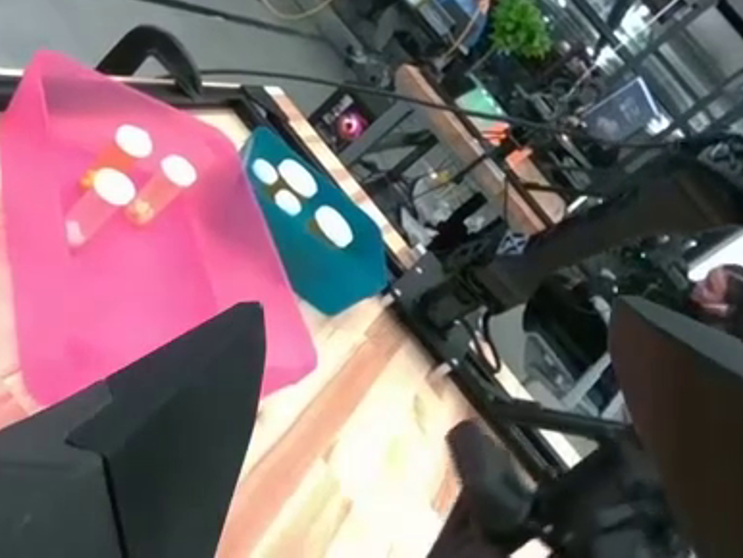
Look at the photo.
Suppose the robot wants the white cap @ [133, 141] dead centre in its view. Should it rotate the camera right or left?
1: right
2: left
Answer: 2
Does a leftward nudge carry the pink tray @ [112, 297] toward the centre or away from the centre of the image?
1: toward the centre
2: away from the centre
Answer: 2
